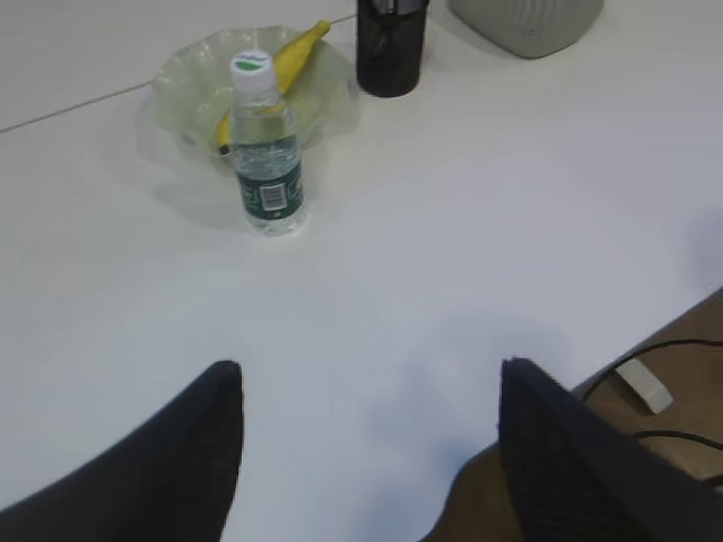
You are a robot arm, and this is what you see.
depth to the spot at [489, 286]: 511 mm
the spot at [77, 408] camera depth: 441 mm
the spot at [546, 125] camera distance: 645 mm
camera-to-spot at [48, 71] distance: 704 mm
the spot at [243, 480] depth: 407 mm
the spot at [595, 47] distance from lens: 736 mm
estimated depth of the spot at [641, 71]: 706 mm
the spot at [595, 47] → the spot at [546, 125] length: 179 mm
